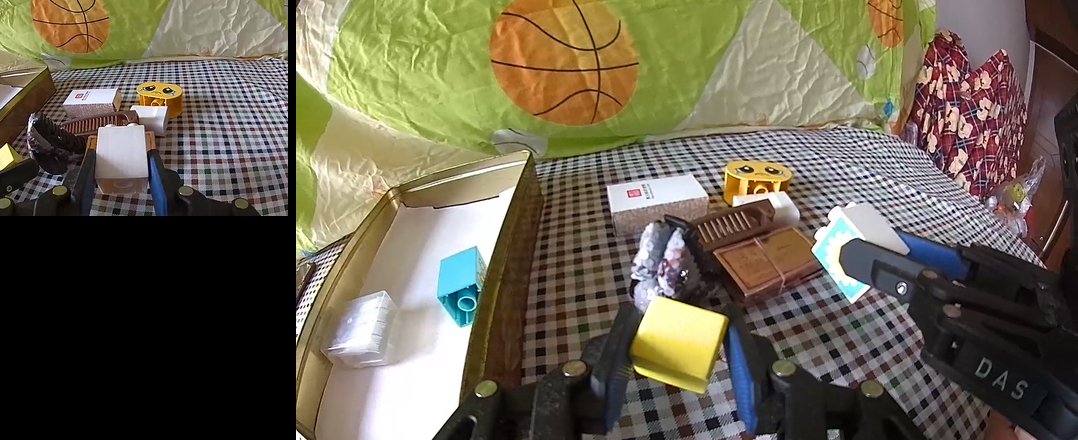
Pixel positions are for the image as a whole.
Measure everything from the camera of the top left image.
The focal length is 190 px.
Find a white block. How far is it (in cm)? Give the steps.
Pixel: (120, 155)
Endpoints: (96, 158), (147, 159)
Size in pixels = √((147 − 96)² + (159 − 158)²) = 51 px
True size ≈ 3.1 cm
Distance from the camera = focal length × true size ÷ size in pixels = 190 × 3.1 ÷ 51 = 11.5 cm
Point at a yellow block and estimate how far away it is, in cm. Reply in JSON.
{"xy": [4, 158], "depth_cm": 13.6}
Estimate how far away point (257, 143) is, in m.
0.177
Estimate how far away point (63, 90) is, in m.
0.359
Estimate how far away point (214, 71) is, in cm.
32.1
